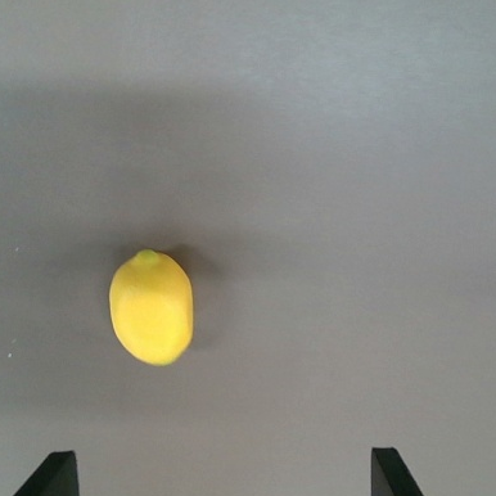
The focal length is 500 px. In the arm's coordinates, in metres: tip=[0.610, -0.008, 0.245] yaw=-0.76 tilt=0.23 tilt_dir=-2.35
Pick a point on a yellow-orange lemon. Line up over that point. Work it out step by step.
Yellow-orange lemon: at (153, 307)
Spot straight below the gripper: (241, 247)
Offset right in the picture ≈ -0.062 m
Offset up in the picture ≈ -0.030 m
Picture right, in the arm's axes = (cos(yaw), sin(yaw)) = (cos(-0.76), sin(-0.76)) = (0.725, -0.689)
Picture up, in the arm's axes = (-sin(yaw), cos(yaw)) = (0.689, 0.725)
Move = offset right · picture right + offset up · picture up = -0.062 · (0.725, -0.689) + (-0.030) · (0.689, 0.725) = (-0.066, 0.021) m
Goal = tip + move = (0.610, -0.008) + (-0.066, 0.021) = (0.544, 0.013) m
Distance to move = √((-0.066)² + 0.021²) = 0.069 m
Lined up before moving (within 0.02 m)? 0.069 ≥ 0.02, so no
